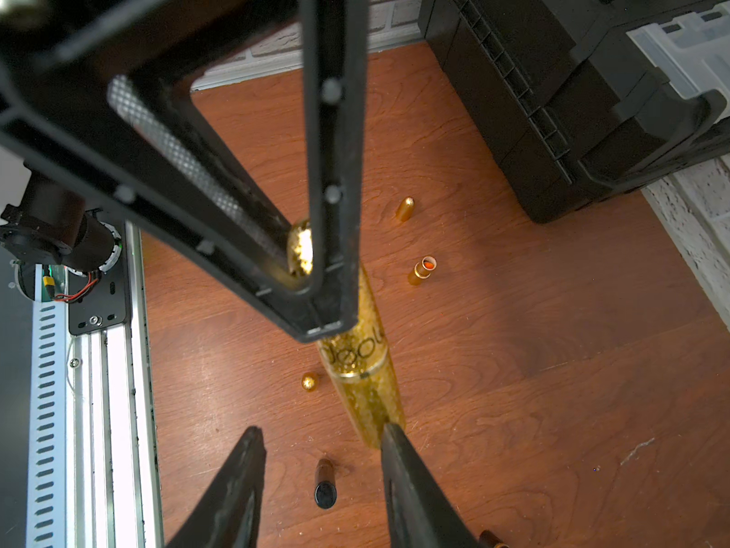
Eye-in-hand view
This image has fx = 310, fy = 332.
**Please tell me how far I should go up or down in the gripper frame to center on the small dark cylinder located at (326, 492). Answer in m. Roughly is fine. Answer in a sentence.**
For the arm to point straight at the small dark cylinder located at (326, 492), its up/down shift in the gripper's own frame is 0.19m down.

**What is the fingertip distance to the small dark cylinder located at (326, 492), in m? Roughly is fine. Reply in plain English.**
Straight-line range from the fingertips to the small dark cylinder located at (326, 492): 0.21m.

